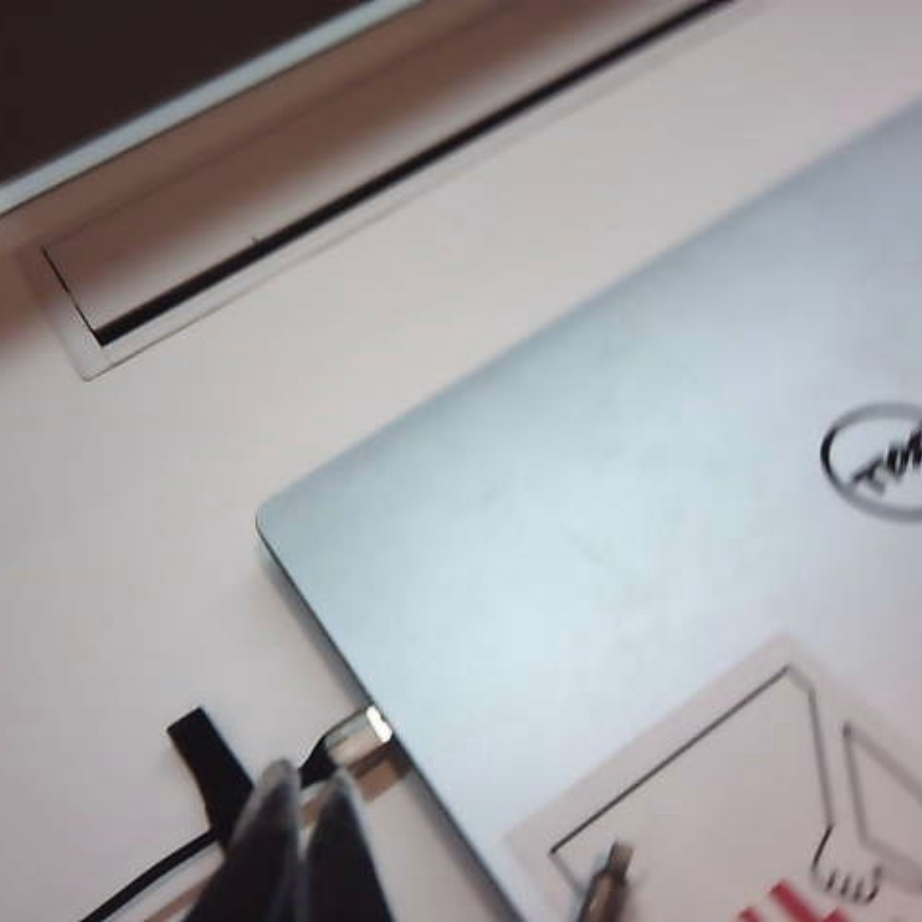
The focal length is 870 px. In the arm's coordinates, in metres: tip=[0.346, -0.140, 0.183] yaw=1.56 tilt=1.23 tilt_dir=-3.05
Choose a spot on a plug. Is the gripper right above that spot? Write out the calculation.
Plug: at (604, 890)
Spot straight below the gripper: below the picture
Error right in the picture ≈ 0.027 m
Error up in the picture ≈ 0.024 m
Picture right, in the arm's axes = (cos(yaw), sin(yaw)) = (cos(1.56), sin(1.56)) = (0.011, 1.000)
Picture up, in the arm's axes = (-sin(yaw), cos(yaw)) = (-1.000, 0.011)
Move = error right × picture right + error up × picture up = 0.027 × (0.011, 1.000) + 0.024 × (-1.000, 0.011) = (-0.024, 0.027) m
Goal = tip + move = (0.346, -0.140) + (-0.024, 0.027) = (0.322, -0.113) m
Length of the move = √((-0.024)² + 0.027²) = 0.036 m
Lined up (within 0.02 m)? 0.036 ≥ 0.02, so no
